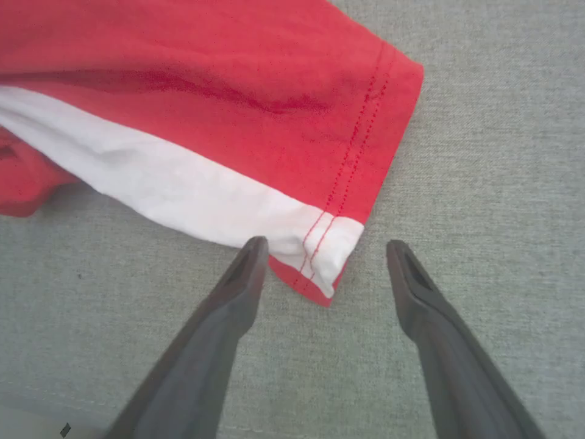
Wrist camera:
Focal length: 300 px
How far is the garment at (198, 73) from where the picture was taken?

12.5 centimeters

Would pixel (507, 325) be farther from the viewpoint than pixel (69, 88)? Yes or no?

no

In this picture, how far from the camera is pixel (476, 356)?

6.2 centimeters

Does pixel (563, 222) lie beyond 20 centimeters of the camera? Yes or no?

no

Depth to pixel (183, 273), please.

14.5 centimeters

